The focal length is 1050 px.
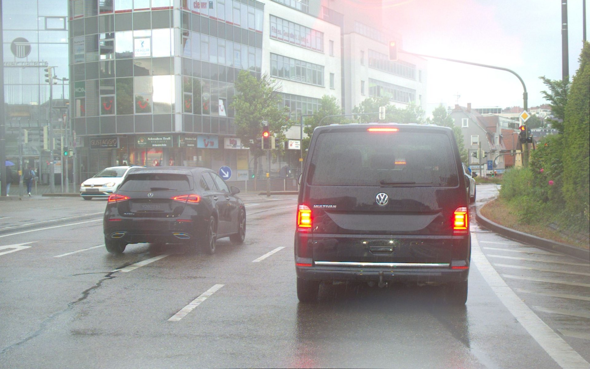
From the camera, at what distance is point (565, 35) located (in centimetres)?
3106

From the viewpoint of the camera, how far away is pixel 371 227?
10.7m

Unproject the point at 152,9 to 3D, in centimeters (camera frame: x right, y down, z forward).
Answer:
(-1069, -1293, 7993)

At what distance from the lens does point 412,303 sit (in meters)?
10.6

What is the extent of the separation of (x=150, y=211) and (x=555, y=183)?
1224cm

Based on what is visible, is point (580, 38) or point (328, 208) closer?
point (328, 208)

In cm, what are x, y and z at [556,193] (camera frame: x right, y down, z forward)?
(623, 30, 2491)

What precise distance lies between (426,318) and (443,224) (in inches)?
37.2

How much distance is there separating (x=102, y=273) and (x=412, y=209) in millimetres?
5531

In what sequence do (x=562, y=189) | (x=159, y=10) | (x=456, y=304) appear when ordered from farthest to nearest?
(x=159, y=10) > (x=562, y=189) > (x=456, y=304)

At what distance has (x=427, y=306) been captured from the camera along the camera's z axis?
10613 millimetres

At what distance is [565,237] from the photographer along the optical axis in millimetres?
19843

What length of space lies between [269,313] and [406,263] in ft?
4.93

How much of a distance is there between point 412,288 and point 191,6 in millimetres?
71222

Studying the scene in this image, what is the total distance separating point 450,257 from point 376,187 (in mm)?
1018

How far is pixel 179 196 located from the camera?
54.4 ft

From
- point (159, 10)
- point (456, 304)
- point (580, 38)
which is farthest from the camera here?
point (159, 10)

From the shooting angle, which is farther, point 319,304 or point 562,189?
point 562,189

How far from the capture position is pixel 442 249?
10637 millimetres

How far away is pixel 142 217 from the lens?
16645 millimetres

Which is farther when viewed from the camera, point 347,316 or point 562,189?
point 562,189

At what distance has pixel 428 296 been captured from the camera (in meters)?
10.6

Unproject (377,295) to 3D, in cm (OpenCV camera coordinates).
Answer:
(85, 115, 1063)
